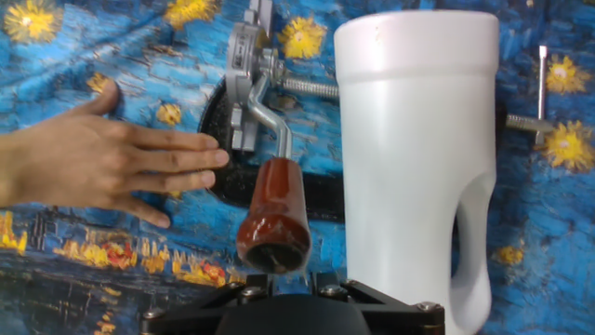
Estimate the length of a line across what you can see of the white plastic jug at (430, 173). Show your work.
Actual size ≈ 11.8 cm
Endpoints: (344, 173), (495, 173)
Size in the image = 495 - 344 = 151 px
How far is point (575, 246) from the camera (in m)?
0.413
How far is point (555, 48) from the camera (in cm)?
42.2
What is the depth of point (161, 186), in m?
0.398
